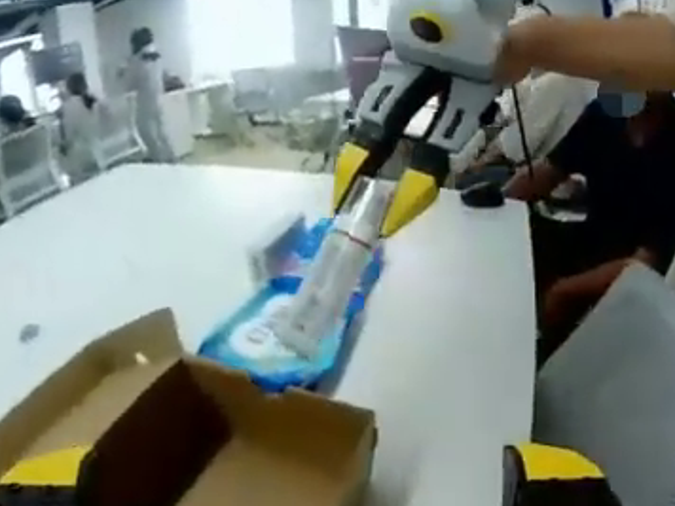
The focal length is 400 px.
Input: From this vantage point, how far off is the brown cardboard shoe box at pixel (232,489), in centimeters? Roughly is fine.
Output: Somewhere near 26 cm.
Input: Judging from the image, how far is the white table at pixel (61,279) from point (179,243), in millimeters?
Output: roughly 216 mm
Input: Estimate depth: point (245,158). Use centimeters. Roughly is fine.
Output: It's 395 cm away.
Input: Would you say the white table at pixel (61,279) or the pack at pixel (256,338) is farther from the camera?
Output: The white table is further.
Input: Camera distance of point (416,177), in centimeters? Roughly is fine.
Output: That's 25 cm.
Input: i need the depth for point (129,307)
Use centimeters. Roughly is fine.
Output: Depth: 48 cm.
